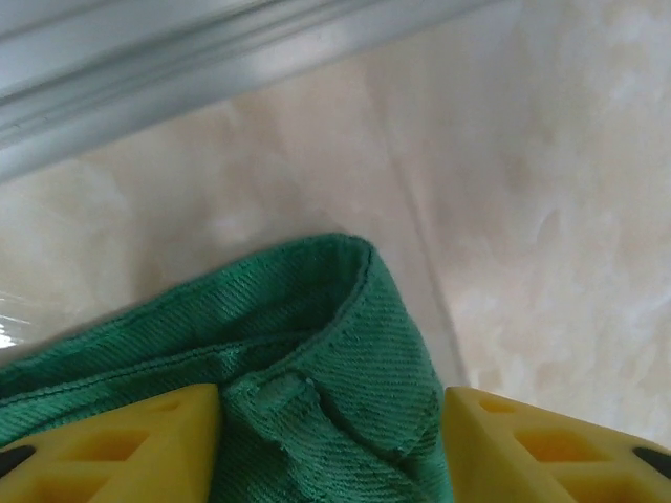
[INFO] the spot at (586, 444) camera distance (centimetres): 6.7
[INFO] camera range to the spot at (128, 246) (centimetres): 9.1
[INFO] more distant: the spot at (72, 221) or the spot at (601, 77): spot at (601, 77)
[INFO] camera proximity the spot at (667, 384) vs the spot at (190, 21): spot at (190, 21)
[INFO] the spot at (149, 126) distance from lens (centimetres): 8.5
[INFO] est. distance the spot at (601, 77) to the spot at (72, 221) (centimetres): 14.0
